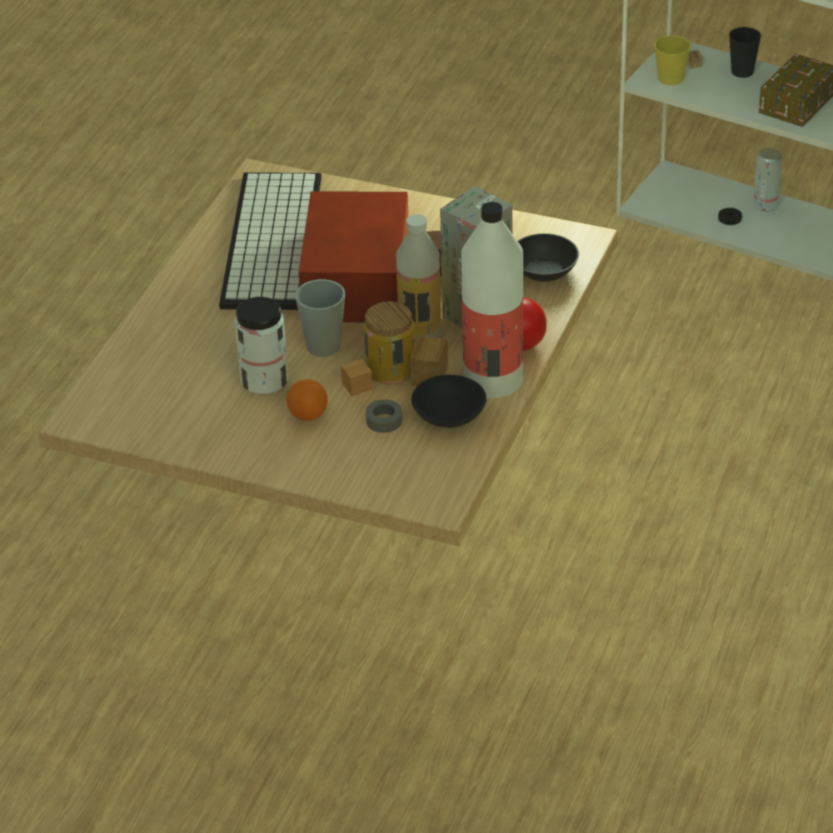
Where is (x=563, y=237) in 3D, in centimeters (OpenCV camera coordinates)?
(23.2, -28.2, 371.4)

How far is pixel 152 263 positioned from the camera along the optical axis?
4998 millimetres

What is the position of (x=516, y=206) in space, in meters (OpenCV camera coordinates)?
(0.218, -0.458, 5.123)

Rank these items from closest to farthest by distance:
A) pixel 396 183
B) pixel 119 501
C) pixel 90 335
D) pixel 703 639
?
pixel 703 639 → pixel 119 501 → pixel 90 335 → pixel 396 183

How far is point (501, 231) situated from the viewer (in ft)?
10.874

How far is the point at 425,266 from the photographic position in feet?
11.434

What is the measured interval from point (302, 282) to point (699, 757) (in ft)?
3.458

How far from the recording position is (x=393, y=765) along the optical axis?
390.9 centimetres

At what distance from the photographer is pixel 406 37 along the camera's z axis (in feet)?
18.602

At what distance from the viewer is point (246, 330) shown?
3.418m

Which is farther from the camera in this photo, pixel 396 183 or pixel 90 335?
pixel 396 183

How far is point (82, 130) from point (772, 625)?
214.1cm

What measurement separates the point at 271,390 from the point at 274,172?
1.850ft

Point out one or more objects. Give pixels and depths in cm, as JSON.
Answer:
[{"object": "jar", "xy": [389, 341], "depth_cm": 344.4}]

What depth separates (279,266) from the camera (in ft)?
12.164

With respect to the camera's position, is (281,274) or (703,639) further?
(703,639)

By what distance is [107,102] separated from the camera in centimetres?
548.8

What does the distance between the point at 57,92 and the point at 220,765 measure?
2155mm
